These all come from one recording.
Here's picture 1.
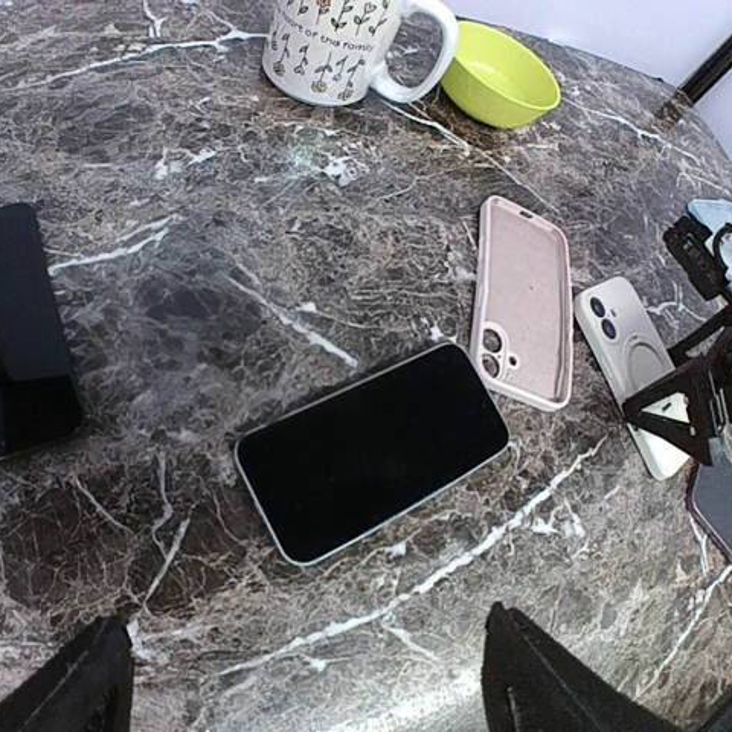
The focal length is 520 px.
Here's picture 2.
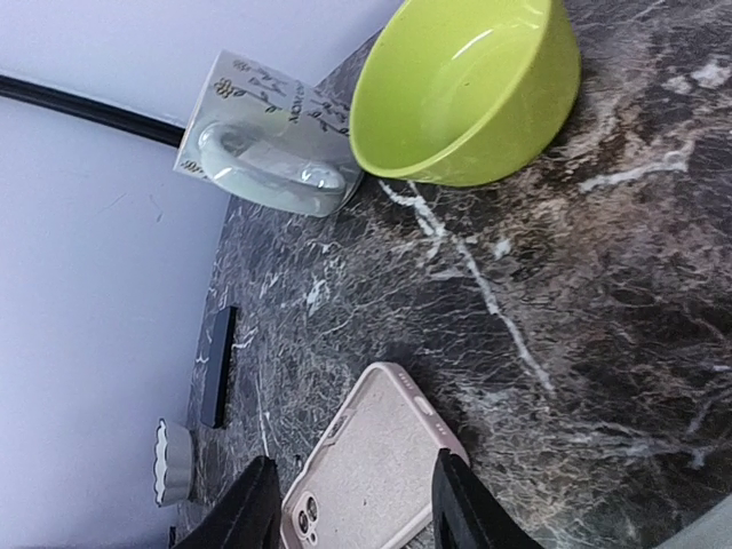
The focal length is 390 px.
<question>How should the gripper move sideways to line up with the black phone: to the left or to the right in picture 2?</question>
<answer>left</answer>
